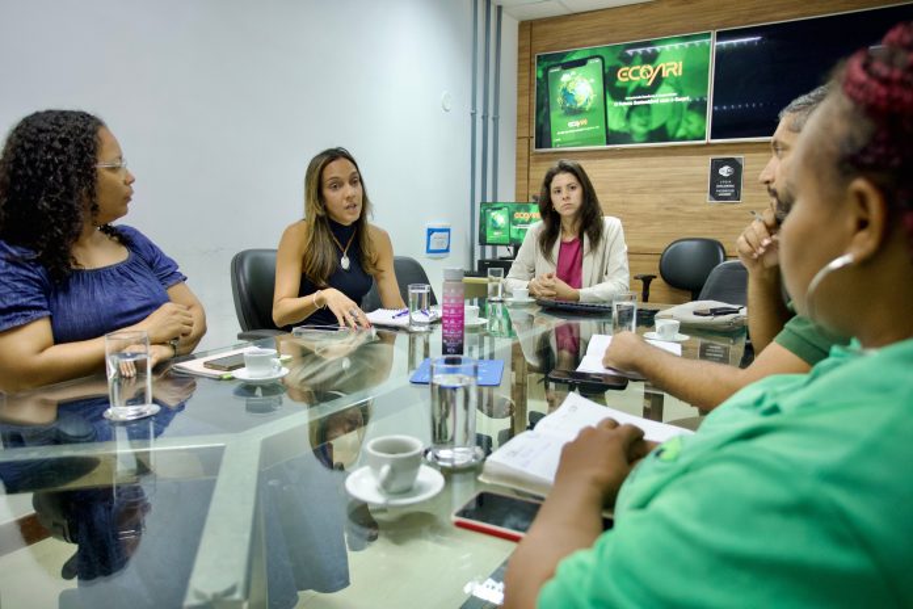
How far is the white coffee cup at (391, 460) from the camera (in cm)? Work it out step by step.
Edges: (396, 434), (396, 494)
Physical size parallel to the image plane: about 8.3 cm
Size in pixels = 494 - 434 = 60 px
Focal length: about 600 px
Depth = focal length * physical size / size in pixels = 600 * 8.3 / 60 = 83.0 cm
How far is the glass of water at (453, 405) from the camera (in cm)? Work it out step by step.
Edges: (456, 355), (455, 469)
Physical size parallel to the image plane: about 18.5 cm
Size in pixels = sqrt((456 - 455)^2 + (469 - 355)^2) = 114 px
Depth = focal length * physical size / size in pixels = 600 * 18.5 / 114 = 97.4 cm
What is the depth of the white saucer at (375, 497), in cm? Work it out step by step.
Edges: (344, 487), (444, 486)
Physical size parallel to the image plane: about 14.0 cm
Size in pixels = sqrt((444 - 344)^2 + (487 - 486)^2) = 100 px
Depth = focal length * physical size / size in pixels = 600 * 14.0 / 100 = 84.0 cm
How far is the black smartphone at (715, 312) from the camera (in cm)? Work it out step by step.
Edges: (692, 313), (743, 308)
Physical size parallel to the image plane: about 18.1 cm
Size in pixels = sqrt((743 - 692)^2 + (313 - 308)^2) = 51 px
Depth = focal length * physical size / size in pixels = 600 * 18.1 / 51 = 212.9 cm
